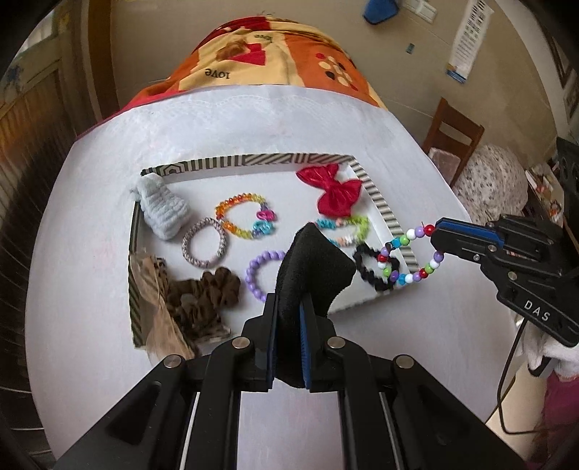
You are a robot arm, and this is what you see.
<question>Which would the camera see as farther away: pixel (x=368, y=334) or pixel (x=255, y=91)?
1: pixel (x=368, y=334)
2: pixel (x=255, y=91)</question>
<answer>2</answer>
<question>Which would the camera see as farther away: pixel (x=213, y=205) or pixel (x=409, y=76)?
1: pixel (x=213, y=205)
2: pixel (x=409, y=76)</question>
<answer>2</answer>
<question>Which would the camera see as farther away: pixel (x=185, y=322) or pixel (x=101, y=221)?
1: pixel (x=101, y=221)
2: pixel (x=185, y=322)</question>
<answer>1</answer>
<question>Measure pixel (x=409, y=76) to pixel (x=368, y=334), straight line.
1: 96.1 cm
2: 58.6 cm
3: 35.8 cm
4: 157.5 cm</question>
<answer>1</answer>
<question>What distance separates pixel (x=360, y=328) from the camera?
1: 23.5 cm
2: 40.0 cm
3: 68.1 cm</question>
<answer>1</answer>
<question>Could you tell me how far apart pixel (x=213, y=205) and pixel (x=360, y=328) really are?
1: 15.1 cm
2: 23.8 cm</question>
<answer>2</answer>
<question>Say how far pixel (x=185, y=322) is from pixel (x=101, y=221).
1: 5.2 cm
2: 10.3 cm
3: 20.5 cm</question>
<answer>3</answer>
